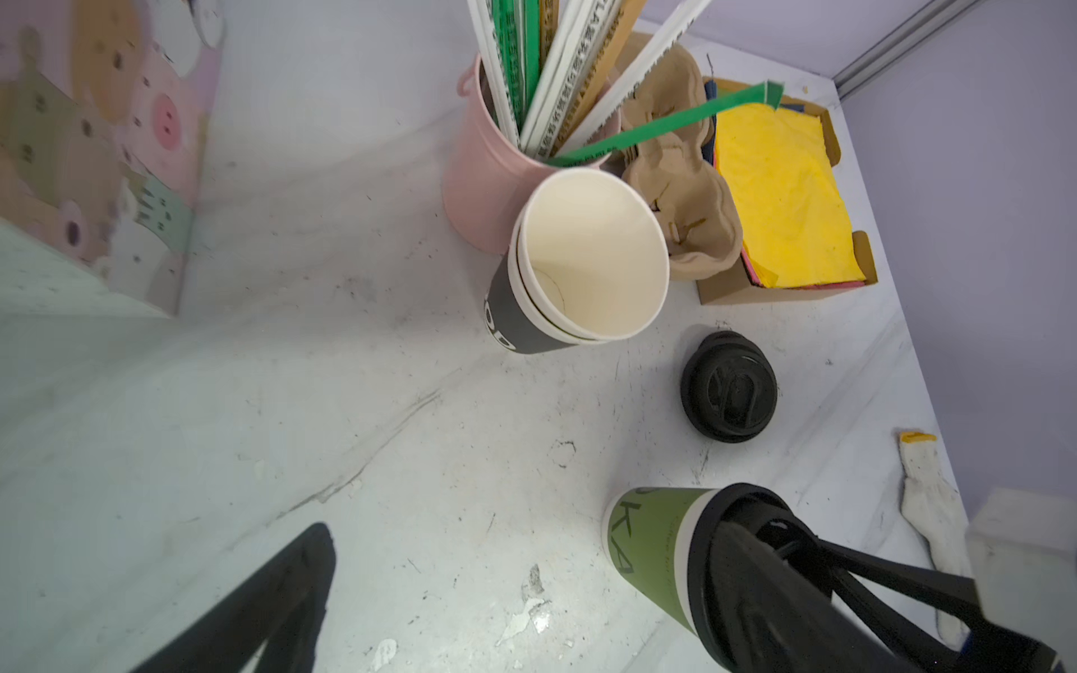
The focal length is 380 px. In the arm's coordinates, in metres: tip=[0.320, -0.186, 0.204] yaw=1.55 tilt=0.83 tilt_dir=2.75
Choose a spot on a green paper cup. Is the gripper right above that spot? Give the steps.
Green paper cup: pixel (646, 548)
Spot straight below the gripper: (431, 488)
Error right in the image ≈ 0.127 m
Error up in the image ≈ -0.033 m
Image right, in the arm's axes = (cos(yaw), sin(yaw)) = (cos(1.55), sin(1.55)) = (0.021, 1.000)
Image up, in the arm's axes = (-sin(yaw), cos(yaw)) = (-1.000, 0.021)
Move = error right × image right + error up × image up = 0.127 × (0.021, 1.000) + (-0.033) × (-1.000, 0.021) = (0.036, 0.126) m
New position = tip + move = (0.320, -0.186) + (0.036, 0.126) = (0.356, -0.060) m
Distance to move = √(0.036² + 0.126²) = 0.131 m
Lined up (within 0.02 m)? 0.131 ≥ 0.02, so no
